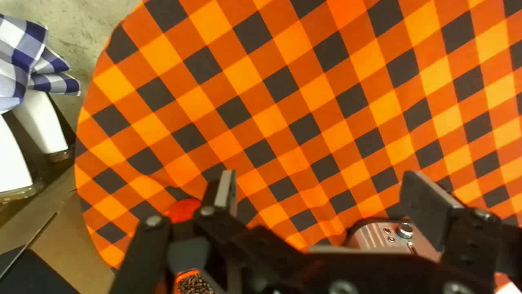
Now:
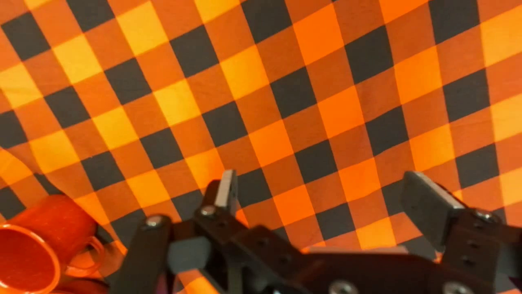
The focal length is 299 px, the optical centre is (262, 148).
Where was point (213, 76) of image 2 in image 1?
[295, 98]
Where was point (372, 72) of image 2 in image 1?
[405, 78]
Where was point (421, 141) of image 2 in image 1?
[440, 118]
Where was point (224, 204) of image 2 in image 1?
on the gripper
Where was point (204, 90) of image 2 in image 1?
[288, 109]
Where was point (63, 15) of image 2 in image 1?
[183, 74]
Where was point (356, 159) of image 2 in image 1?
[396, 137]
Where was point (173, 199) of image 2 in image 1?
[269, 185]
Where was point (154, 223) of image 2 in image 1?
on the gripper
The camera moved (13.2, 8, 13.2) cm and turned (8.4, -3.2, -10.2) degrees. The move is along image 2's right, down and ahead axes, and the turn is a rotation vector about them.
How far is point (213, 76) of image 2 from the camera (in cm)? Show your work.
In image 1: (295, 98)
Lens distortion: small
Without the rotation = (295, 98) rotated by (-8.4, 3.2, 10.2) degrees = (316, 150)
Disparity in x = 316 − 213 = 103 px
Pixels from centre = 316 − 262 = 54 px
Depth = (focal length × move right − pixels from centre × move ahead) ÷ disparity = (299 × 13.2 − 54 × 13.2) ÷ 103 = (3946.8 − 712.8) ÷ 103 = 3234 ÷ 103 = 31.4 cm
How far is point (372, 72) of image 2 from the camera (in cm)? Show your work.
In image 1: (405, 78)
Lens distortion: small
Without the rotation = (405, 78) rotated by (-8.4, 3.2, 10.2) degrees = (430, 149)
Disparity in y = 149 − 72 = 77 px
Pixels from centre = 149 − 148 = 1 px
Depth = (focal length × move down − pixels from centre × move ahead) ÷ disparity = (299 × 8 − 1 × 13.2) ÷ 77 = (2392 − 13.2) ÷ 77 = 2378.8 ÷ 77 = 30.9 cm
